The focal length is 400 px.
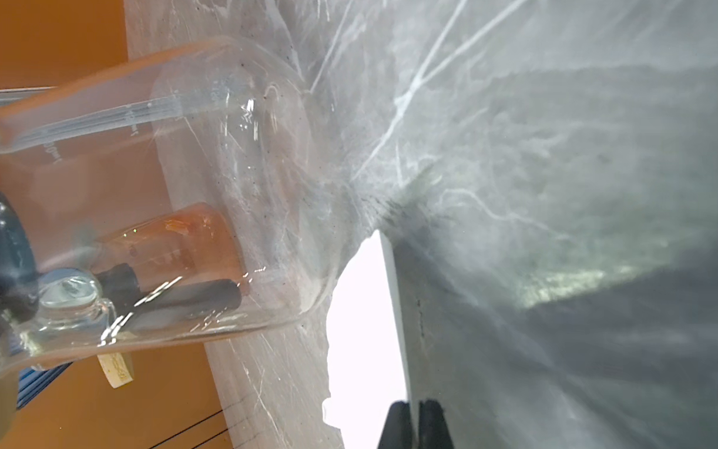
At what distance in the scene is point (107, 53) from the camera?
0.77 meters

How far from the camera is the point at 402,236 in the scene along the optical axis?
12.7 cm

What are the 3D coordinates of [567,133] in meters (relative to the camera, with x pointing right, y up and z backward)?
(0.039, 0.016, -0.068)

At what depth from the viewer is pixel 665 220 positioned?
0.06 metres

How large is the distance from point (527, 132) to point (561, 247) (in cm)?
2.3

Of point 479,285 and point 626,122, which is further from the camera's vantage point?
point 479,285

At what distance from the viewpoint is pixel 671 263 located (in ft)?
0.19

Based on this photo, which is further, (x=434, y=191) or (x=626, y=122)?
(x=434, y=191)

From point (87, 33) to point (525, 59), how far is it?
0.83 m

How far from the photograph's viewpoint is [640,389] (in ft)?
0.23

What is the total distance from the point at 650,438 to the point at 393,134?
9.1 cm

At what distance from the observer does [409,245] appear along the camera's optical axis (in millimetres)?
124

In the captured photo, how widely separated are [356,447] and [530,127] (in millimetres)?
159

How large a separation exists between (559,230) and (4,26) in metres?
0.85

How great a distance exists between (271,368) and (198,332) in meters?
0.19

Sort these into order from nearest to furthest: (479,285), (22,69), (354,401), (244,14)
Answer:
(479,285) < (354,401) < (244,14) < (22,69)

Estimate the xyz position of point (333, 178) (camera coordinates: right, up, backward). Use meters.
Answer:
(-0.009, 0.017, -0.158)

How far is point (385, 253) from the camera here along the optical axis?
0.13 m

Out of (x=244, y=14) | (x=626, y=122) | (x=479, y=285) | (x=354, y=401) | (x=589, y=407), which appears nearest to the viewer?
(x=626, y=122)

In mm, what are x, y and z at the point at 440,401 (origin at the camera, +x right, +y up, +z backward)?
(28, -54, -131)

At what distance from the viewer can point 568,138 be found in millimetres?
68

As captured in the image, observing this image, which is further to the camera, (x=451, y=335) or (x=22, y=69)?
(x=22, y=69)

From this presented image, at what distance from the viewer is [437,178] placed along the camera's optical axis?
0.10 m
